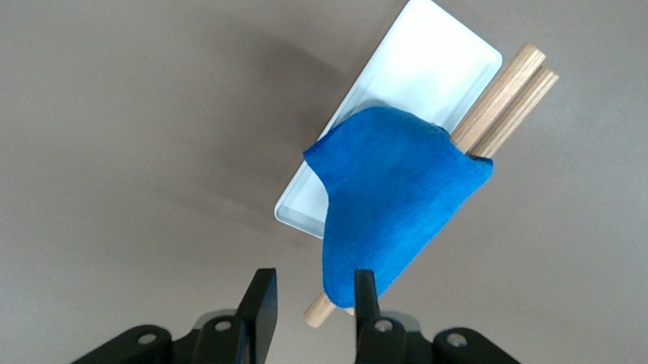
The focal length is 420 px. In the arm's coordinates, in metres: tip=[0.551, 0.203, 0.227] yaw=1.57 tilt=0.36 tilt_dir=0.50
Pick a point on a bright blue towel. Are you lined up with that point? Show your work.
Bright blue towel: pixel (397, 195)
Spot straight below the gripper: (281, 124)
Offset right in the image ≈ 0.067 m
Offset up in the image ≈ -0.012 m
Image right, in the arm's axes = (cos(yaw), sin(yaw)) = (cos(1.57), sin(1.57)) = (0.001, 1.000)
Image up, in the arm's axes = (-sin(yaw), cos(yaw)) = (-1.000, 0.001)
Move = offset right · image right + offset up · image up = 0.067 · (0.001, 1.000) + (-0.012) · (-1.000, 0.001) = (0.012, 0.067) m
New position = tip + move = (0.551, 0.203) + (0.012, 0.067) = (0.563, 0.270) m
Length of the move = √(0.012² + 0.067²) = 0.068 m
Lined up (within 0.02 m)? 0.068 ≥ 0.02, so no
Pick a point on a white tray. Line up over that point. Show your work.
White tray: pixel (435, 62)
Spot straight below the gripper: (281, 124)
Offset right in the image ≈ 0.138 m
Offset up in the image ≈ 0.049 m
Image right, in the arm's axes = (cos(yaw), sin(yaw)) = (cos(1.57), sin(1.57)) = (0.001, 1.000)
Image up, in the arm's axes = (-sin(yaw), cos(yaw)) = (-1.000, 0.001)
Move = offset right · image right + offset up · image up = 0.138 · (0.001, 1.000) + 0.049 · (-1.000, 0.001) = (-0.049, 0.138) m
New position = tip + move = (0.551, 0.203) + (-0.049, 0.138) = (0.502, 0.341) m
Length of the move = √((-0.049)² + 0.138²) = 0.146 m
Lined up before moving (within 0.02 m)? 0.146 ≥ 0.02, so no
